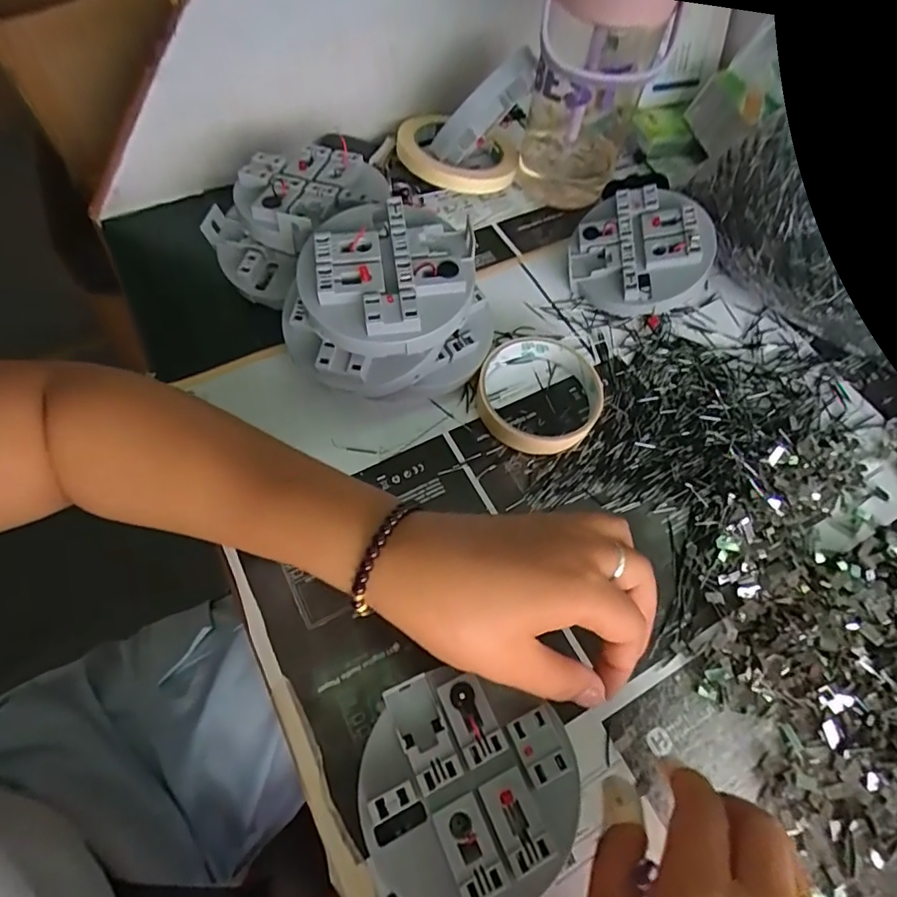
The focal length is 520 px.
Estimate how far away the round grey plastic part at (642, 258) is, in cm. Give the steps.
Opposite edges: (567, 252), (716, 251)
Physical size ≈ 11.3 cm
Size in the image = sqrt((716 - 567)^2 + (252 - 251)^2) = 149 px
Distance = focal length * physical size / size in the image = 520 * 11.3 / 149 = 39.4 cm
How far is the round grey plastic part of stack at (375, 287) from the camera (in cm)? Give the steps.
Opposite edges: (295, 277), (475, 277)
Physical size ≈ 10.5 cm
Size in the image = 475 - 295 = 180 px
Distance = focal length * physical size / size in the image = 520 * 10.5 / 180 = 30.3 cm
